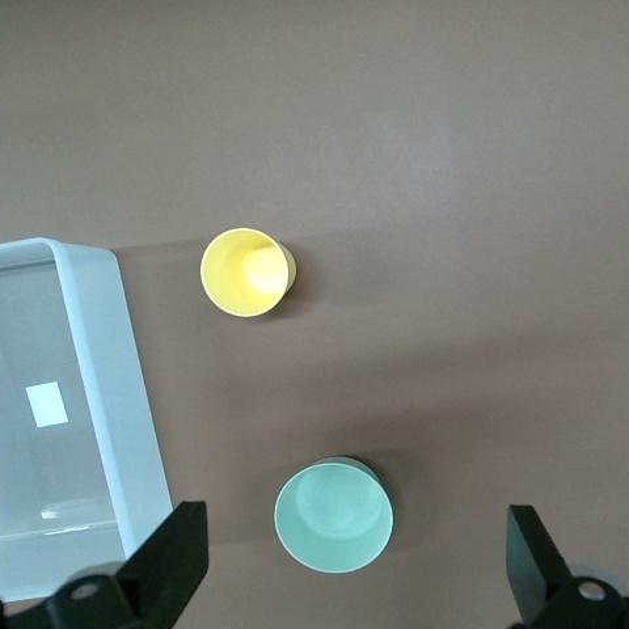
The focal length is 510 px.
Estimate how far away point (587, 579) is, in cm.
10.8
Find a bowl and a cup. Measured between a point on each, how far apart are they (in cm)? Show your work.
Bowl: pixel (334, 518), depth ≈ 56.5 cm
Cup: pixel (247, 274), depth ≈ 52.2 cm
Difference across the image ≈ 28.1 cm
Depth difference = 56.5 - 52.2 = 4.3 cm
Straight-line distance = √(difference across the image² + depth difference²) = √(28.1² + 4.3²) = 28.4 cm
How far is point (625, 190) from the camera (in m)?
0.50
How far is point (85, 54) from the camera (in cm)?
49.5
